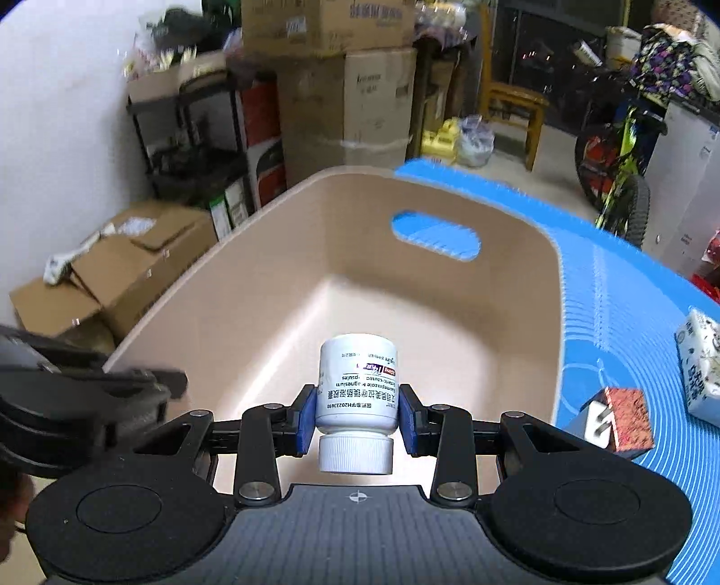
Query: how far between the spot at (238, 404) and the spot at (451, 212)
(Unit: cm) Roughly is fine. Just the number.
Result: 23
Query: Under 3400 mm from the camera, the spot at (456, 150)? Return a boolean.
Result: True
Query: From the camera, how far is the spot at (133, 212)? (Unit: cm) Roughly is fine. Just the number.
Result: 87
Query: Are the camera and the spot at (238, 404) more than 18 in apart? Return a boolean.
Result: False
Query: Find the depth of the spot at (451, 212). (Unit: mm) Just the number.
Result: 261
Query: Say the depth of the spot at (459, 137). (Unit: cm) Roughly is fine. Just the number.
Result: 148
